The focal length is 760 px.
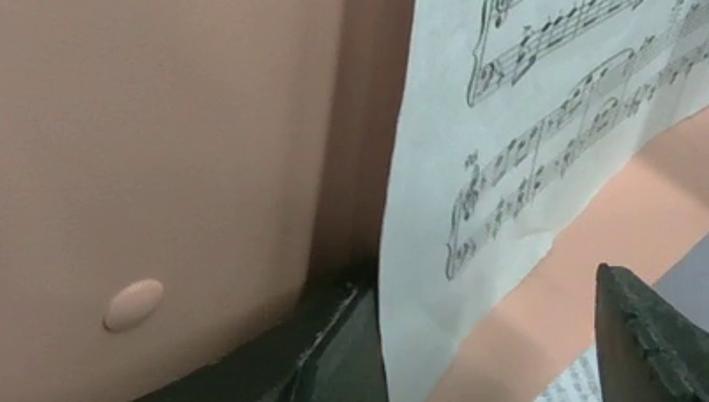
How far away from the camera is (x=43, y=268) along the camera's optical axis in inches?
3.52

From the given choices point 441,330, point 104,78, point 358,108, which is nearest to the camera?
point 104,78

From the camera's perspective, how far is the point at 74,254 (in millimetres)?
91

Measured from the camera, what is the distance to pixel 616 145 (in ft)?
0.633

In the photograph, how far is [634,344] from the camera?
0.099m

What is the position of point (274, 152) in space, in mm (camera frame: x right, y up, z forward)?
(-10, 6, 102)

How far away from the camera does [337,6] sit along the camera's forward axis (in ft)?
0.307

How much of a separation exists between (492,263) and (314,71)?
8.0 cm

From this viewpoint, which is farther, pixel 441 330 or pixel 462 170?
pixel 441 330

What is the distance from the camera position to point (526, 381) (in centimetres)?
16.2

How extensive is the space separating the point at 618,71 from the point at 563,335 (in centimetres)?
6.2

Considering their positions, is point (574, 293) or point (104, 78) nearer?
point (104, 78)

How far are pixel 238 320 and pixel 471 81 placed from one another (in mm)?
52

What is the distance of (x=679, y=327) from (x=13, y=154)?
0.083 metres

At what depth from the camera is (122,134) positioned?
85 mm

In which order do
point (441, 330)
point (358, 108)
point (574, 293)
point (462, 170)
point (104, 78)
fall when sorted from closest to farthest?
point (104, 78) → point (358, 108) → point (462, 170) → point (441, 330) → point (574, 293)

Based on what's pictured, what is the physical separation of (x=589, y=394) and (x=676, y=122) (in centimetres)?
57.7

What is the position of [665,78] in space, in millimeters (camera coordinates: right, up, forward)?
(83, 33, 192)

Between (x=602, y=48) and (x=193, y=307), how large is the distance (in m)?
0.094

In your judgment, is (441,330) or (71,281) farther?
(441,330)

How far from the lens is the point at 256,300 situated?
0.406 ft

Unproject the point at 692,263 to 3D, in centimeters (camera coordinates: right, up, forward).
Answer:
(35.7, -6.7, 76.0)

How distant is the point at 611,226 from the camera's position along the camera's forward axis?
0.631 ft
